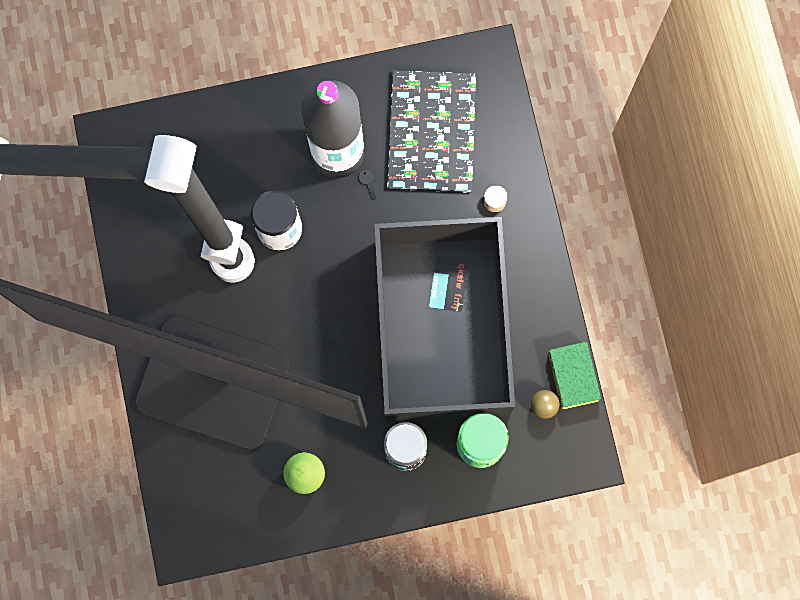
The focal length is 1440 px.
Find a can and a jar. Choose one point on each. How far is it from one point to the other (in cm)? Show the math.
Can: pixel (405, 446), depth ~ 219.9 cm
Jar: pixel (482, 440), depth ~ 220.1 cm
Difference in the image plane ~ 11.8 cm
Depth difference = 220.1 - 219.9 = 0.2 cm
Distance = sqrt(difference in the image plane**2 + depth difference**2) = sqrt(11.8**2 + 0.2**2) = 11.8 cm
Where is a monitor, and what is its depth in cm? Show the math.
Position in the image: (192, 390)
Edges: (161, 420), (193, 322)
Apparent span = sqrt((193 - 161)**2 + (420 - 322)**2) = 103 px
True span ~ 16.6 cm
Depth = focal length * true span / apparent span = 1440 * 16.6 / 103 = 232.1 cm
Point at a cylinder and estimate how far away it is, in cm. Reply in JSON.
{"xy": [495, 198], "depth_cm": 236.7}
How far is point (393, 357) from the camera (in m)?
2.346
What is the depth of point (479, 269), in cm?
237.3
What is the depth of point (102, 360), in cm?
321.2
